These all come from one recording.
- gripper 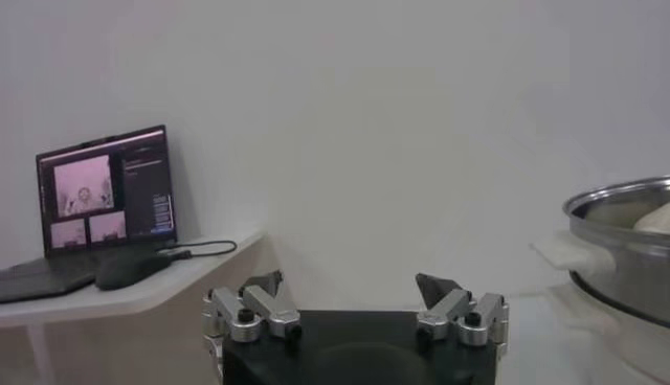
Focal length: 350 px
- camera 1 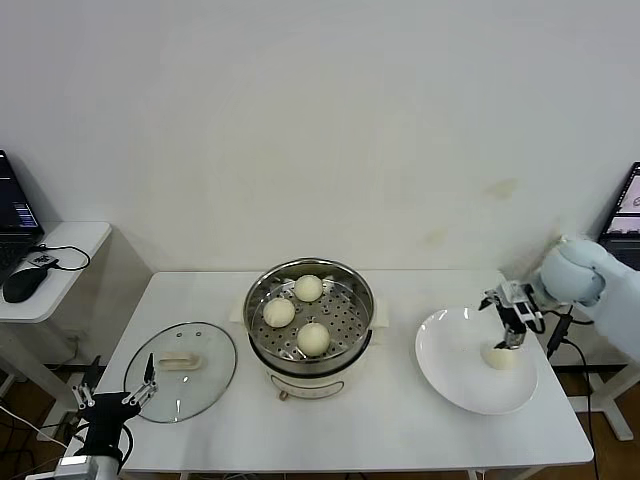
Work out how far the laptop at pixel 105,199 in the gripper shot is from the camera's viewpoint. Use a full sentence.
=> Along the camera's viewing axis, the laptop at pixel 105,199 in the gripper shot is 30.3 in out.
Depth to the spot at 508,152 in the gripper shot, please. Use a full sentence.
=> Seen from the camera, the spot at 508,152 in the gripper shot lies at a depth of 24.7 in.
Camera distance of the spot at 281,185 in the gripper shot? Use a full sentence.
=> The estimated depth of the spot at 281,185 in the gripper shot from the camera is 28.5 in.
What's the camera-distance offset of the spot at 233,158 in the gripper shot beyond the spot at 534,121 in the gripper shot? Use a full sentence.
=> Seen from the camera, the spot at 233,158 in the gripper shot lies further off than the spot at 534,121 in the gripper shot by about 5.0 in.
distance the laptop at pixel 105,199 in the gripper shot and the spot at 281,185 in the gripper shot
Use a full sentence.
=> The actual distance between the laptop at pixel 105,199 in the gripper shot and the spot at 281,185 in the gripper shot is close to 16.1 in.
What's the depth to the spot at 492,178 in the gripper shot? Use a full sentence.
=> The range from the camera to the spot at 492,178 in the gripper shot is 25.1 in.
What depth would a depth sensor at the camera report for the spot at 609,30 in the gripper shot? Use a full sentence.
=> The spot at 609,30 in the gripper shot appears at a camera distance of 22.7 in.
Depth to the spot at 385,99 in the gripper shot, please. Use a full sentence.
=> The spot at 385,99 in the gripper shot has a depth from the camera of 26.2 in.
